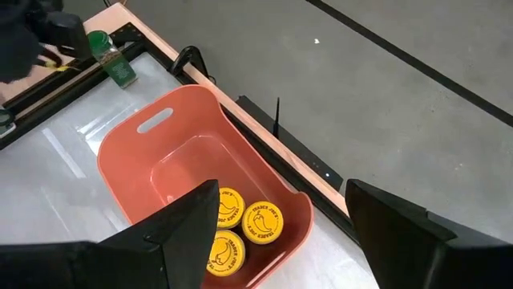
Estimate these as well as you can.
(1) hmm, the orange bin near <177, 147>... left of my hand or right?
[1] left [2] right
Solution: 1
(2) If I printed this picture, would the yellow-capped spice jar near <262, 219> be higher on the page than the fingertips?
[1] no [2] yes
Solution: 1
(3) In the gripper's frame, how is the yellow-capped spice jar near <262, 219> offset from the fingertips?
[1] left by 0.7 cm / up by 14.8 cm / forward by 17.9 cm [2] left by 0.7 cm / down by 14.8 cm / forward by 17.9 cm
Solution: 2
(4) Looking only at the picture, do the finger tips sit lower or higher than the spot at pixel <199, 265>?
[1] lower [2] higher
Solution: 2
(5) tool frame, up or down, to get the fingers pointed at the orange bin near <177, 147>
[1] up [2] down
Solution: 2
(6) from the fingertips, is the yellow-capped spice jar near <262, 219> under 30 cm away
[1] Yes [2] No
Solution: 1
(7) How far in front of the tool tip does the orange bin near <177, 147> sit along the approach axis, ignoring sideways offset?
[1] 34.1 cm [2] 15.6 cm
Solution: 1
